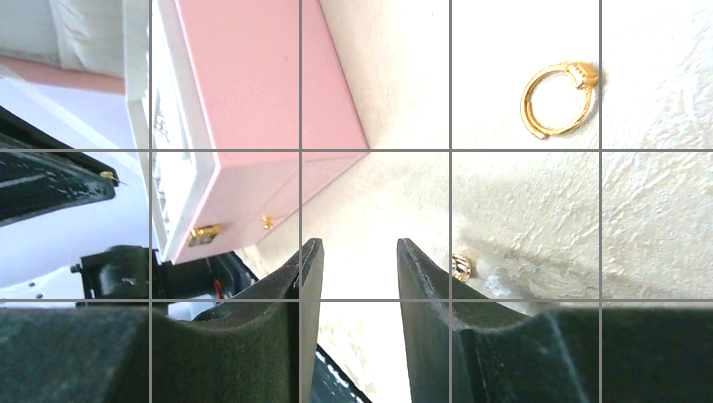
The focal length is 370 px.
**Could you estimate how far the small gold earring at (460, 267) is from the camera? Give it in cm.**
15.5 centimetres

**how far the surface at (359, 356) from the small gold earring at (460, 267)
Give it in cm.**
12.1 centimetres

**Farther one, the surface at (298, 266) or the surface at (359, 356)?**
the surface at (359, 356)

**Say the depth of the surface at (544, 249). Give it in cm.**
12.4 centimetres

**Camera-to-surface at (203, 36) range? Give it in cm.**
16.1 centimetres

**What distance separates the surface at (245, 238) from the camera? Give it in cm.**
31.1 centimetres

